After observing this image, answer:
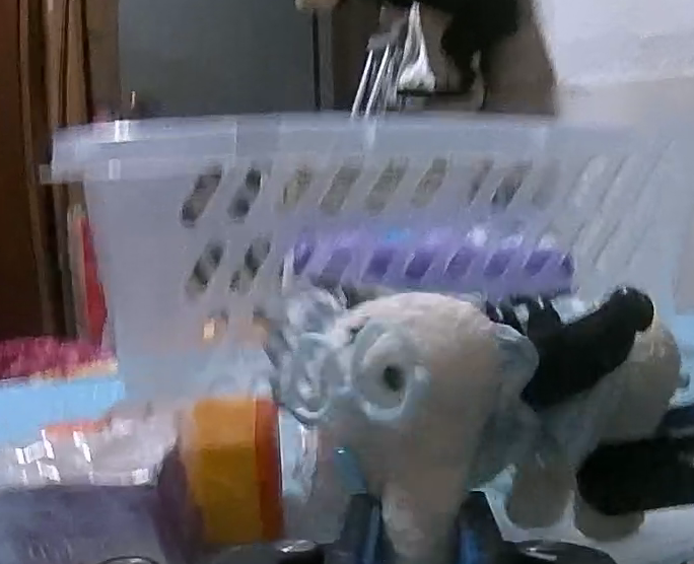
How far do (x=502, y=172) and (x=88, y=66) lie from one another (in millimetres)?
2741

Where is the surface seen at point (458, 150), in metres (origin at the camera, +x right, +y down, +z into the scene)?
(0.039, -0.047, 0.267)

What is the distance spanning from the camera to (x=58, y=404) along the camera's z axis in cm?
36.4

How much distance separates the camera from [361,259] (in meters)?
0.266

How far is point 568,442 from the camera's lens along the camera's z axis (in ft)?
0.558

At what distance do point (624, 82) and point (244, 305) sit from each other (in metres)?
1.116

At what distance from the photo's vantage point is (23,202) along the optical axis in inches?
90.91

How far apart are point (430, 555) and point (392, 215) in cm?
15.4

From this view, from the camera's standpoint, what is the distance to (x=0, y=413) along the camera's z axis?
35.1 cm

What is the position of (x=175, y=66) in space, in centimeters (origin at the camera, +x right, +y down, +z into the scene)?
(-64.5, -80.3, 269.0)

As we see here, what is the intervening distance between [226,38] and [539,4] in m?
1.609

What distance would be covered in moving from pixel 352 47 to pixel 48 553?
270.4 cm

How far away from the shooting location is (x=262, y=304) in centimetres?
27.4

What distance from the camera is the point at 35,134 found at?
2.397m

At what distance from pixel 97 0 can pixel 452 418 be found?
290.5cm

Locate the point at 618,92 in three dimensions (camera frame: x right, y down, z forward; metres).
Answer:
(0.461, -0.333, 1.220)

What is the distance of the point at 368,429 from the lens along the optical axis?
15.3 cm

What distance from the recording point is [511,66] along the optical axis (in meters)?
1.539
